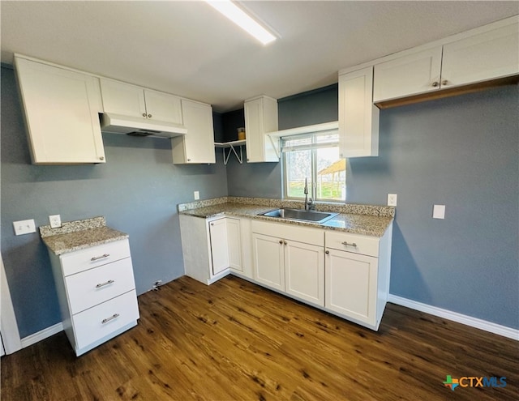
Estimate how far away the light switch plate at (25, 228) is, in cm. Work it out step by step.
Edge pixels: (13, 229), (35, 225)
True size ≈ 18.5 cm
Size in pixels = √((35 - 13)² + (229 - 225)²) = 22 px
Focal length ≈ 220 px
Depth = focal length × true size / size in pixels = 220 × 18.5 / 22 = 185.0 cm
